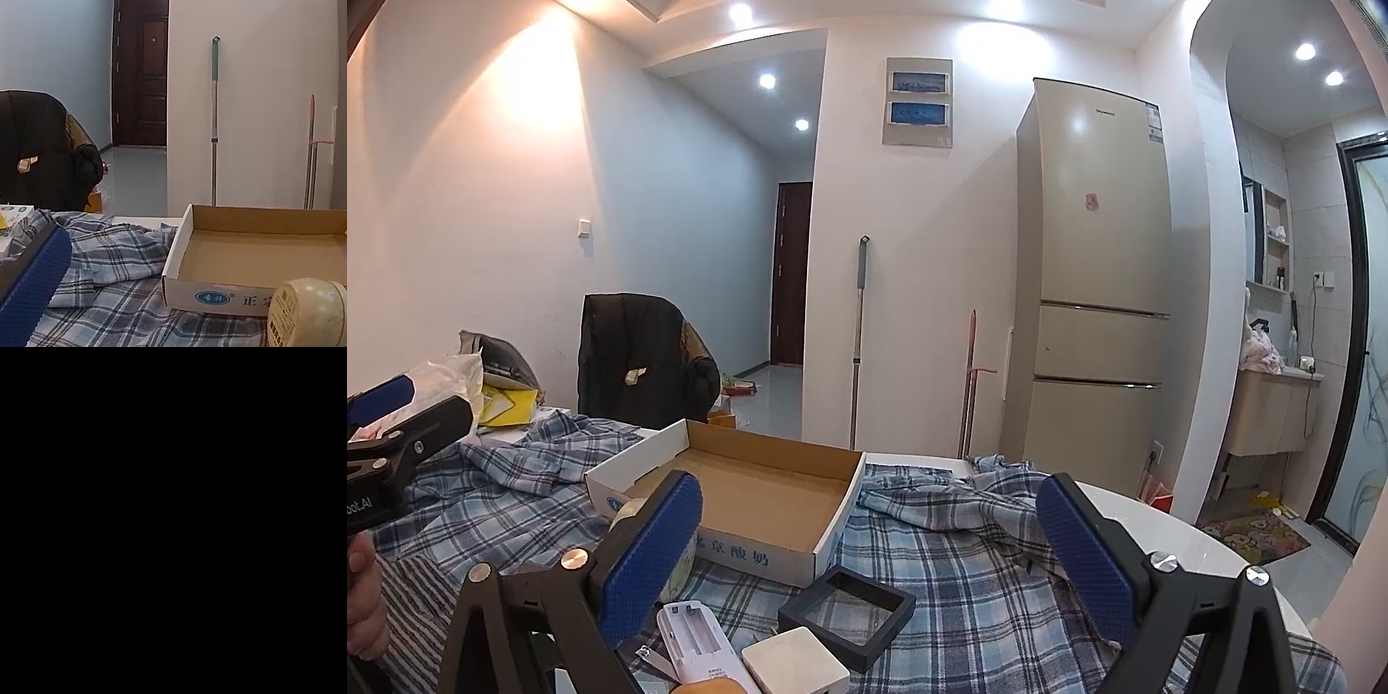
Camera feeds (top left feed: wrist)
Camera-wise, the cream round jar at (311, 319) or the black jacket at (32, 148), which is closer? cream round jar
Give the depth of the point at (211, 225) relative to the camera. Report lengths in m. 0.46
What's the length of the vector from the point at (38, 215) to the black jacket at (32, 148), in m? 1.10
How far is the point at (228, 40) from me, looking through this camera, in m? 1.66
The point at (182, 108) to the cream round jar at (311, 319), how far, in m? 1.65
How far is the point at (264, 162) from the point at (235, 17), in m? 0.81
The point at (211, 225) to the point at (299, 192), how far, in m? 1.49
What distance separates the point at (235, 17) from the camera, in m? 1.62
